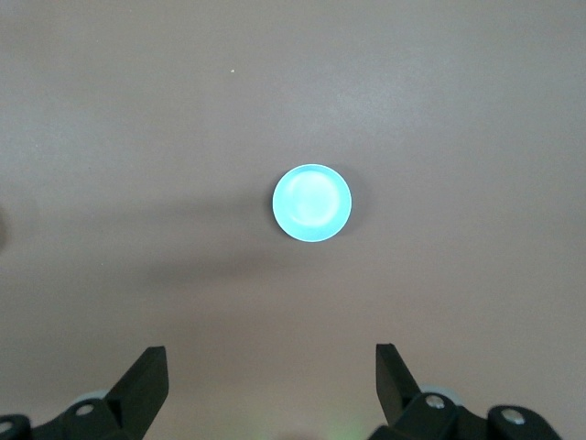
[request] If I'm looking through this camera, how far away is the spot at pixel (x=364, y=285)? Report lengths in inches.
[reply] 24.2 inches
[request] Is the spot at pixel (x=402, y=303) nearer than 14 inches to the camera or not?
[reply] No
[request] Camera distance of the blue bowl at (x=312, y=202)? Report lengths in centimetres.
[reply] 58.2 centimetres
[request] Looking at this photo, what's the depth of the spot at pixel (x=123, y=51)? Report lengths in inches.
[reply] 21.2 inches
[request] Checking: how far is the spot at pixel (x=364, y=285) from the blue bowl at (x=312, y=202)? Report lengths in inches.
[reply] 6.8 inches
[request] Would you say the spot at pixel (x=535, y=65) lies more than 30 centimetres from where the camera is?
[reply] Yes
